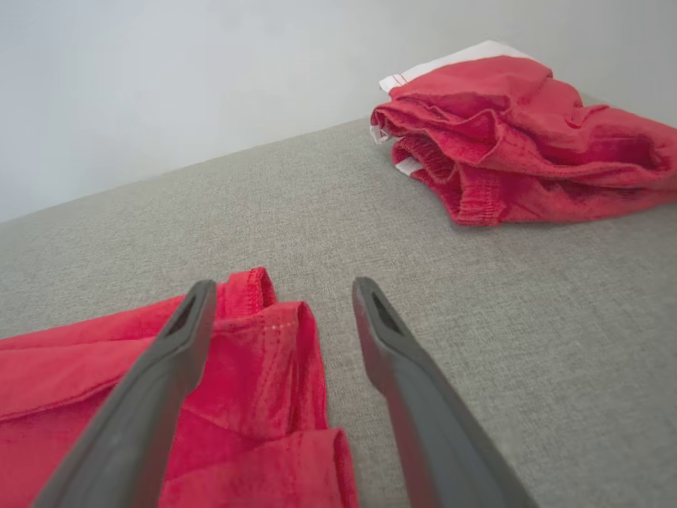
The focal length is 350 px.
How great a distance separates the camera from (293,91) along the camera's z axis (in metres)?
0.498

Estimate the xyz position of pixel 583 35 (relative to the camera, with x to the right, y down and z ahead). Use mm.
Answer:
(330, -295, 520)

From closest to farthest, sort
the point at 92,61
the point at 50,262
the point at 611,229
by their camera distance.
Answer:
the point at 611,229
the point at 50,262
the point at 92,61

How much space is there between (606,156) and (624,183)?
0.016 m

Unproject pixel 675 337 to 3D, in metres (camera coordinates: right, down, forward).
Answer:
(0.132, 0.033, 0.146)

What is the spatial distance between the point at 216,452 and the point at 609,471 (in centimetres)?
13.7

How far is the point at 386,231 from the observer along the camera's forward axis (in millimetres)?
213

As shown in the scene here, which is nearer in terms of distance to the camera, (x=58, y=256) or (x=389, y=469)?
(x=389, y=469)

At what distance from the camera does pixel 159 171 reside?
526 mm

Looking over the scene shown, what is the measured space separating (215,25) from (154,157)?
20.3 centimetres

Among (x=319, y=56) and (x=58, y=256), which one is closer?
(x=58, y=256)

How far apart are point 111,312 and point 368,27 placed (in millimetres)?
462

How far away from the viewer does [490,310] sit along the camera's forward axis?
164 mm

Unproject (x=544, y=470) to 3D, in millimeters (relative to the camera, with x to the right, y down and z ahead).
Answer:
(68, 72, 116)

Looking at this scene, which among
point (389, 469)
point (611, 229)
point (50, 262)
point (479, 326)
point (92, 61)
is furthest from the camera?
point (92, 61)

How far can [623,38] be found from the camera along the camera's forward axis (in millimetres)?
529

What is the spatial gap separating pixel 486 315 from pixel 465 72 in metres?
0.186

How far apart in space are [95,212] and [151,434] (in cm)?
32.7

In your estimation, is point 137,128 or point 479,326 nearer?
point 479,326

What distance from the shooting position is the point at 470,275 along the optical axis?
0.592 feet

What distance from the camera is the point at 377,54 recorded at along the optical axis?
49.0cm

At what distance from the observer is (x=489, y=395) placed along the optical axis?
5.34 inches

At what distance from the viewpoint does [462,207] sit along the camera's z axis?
187mm
